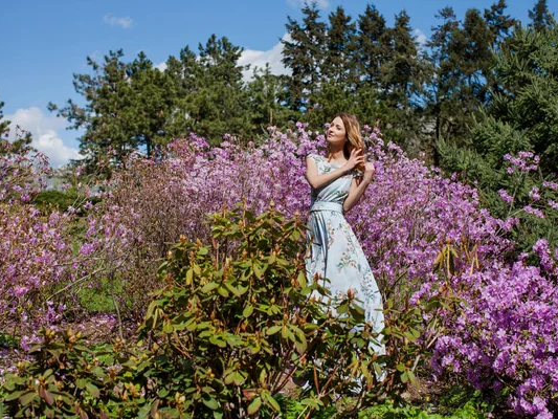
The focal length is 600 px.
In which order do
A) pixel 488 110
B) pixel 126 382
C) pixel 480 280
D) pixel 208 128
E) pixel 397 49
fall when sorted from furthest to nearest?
pixel 397 49
pixel 208 128
pixel 488 110
pixel 480 280
pixel 126 382

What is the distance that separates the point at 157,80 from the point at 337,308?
23282 millimetres

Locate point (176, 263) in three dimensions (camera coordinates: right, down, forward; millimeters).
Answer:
(-476, 250, 2783)

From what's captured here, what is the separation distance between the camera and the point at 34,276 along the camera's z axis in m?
4.36

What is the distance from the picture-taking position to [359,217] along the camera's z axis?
580 centimetres

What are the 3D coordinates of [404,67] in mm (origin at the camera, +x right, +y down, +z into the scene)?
(6412, -7241, 30700)

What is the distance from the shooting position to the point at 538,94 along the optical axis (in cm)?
695

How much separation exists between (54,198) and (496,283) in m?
18.0

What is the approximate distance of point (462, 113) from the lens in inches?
1013

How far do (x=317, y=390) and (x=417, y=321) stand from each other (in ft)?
1.94

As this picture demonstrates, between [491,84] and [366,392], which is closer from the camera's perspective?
[366,392]

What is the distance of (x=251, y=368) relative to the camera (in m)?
2.45

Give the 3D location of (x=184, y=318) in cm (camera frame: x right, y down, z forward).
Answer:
(-38, 44, 242)

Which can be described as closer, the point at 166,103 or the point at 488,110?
the point at 488,110

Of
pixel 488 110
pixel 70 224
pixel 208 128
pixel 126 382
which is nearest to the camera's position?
pixel 126 382

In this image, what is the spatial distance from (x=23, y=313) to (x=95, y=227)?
6.09 feet

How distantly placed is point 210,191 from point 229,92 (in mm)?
20659

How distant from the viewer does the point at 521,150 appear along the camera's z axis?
6942mm

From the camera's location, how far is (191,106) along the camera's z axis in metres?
22.5

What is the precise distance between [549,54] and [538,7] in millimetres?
29004

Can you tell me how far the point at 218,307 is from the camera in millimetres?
2544

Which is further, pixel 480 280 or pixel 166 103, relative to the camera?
pixel 166 103

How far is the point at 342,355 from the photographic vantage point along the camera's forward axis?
2.64 m
